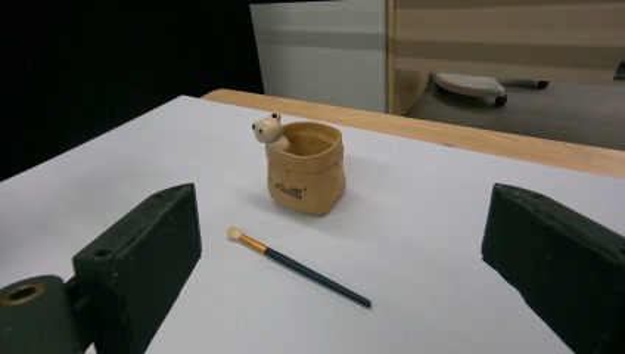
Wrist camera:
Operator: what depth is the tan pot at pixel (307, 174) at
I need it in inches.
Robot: The tan pot at pixel (307, 174) sits about 11.9 inches away.
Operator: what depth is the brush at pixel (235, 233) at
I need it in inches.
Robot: The brush at pixel (235, 233) sits about 12.6 inches away.
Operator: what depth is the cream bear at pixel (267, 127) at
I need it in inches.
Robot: The cream bear at pixel (267, 127) sits about 11.7 inches away.
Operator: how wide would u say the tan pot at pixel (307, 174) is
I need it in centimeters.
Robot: Probably around 7.4 centimeters.
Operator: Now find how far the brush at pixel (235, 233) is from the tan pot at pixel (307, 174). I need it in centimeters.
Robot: Somewhere around 9.5 centimeters.
